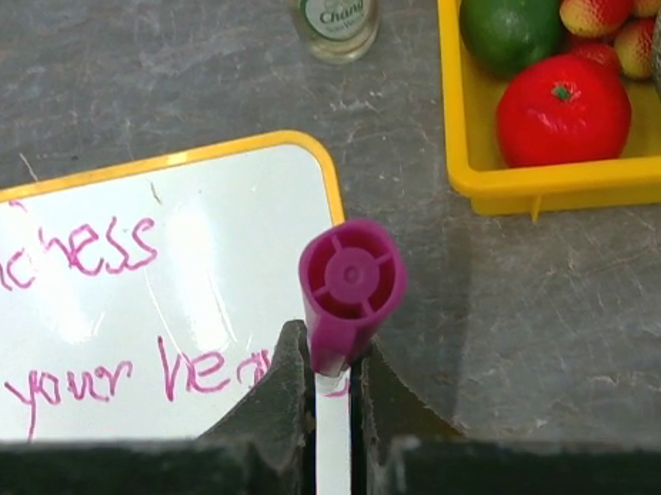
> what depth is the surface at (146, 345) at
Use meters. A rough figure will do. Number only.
0.27
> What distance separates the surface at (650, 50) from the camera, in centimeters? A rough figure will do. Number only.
35
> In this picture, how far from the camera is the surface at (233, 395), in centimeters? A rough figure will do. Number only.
27
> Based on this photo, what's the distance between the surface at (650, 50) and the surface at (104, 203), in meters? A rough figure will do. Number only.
0.33
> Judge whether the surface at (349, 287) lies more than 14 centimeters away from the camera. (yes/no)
No.
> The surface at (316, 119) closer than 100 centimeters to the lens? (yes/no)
Yes.
